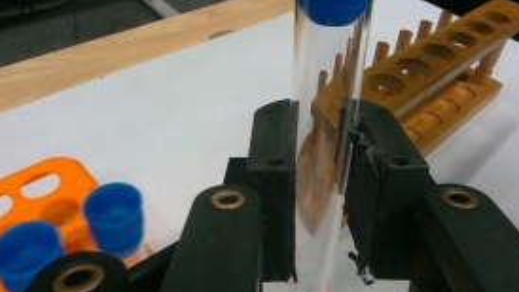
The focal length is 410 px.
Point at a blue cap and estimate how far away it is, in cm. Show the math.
Location: (114, 213)
Edges: (88, 219), (143, 219)
Apparent span = 143 − 88 = 55 px
Actual span ≈ 1.5 cm
Distance = focal length × actual span ÷ apparent span = 410 × 1.5 ÷ 55 = 11.2 cm
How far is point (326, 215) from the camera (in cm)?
8.9
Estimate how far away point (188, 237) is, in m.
0.062
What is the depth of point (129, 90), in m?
0.345
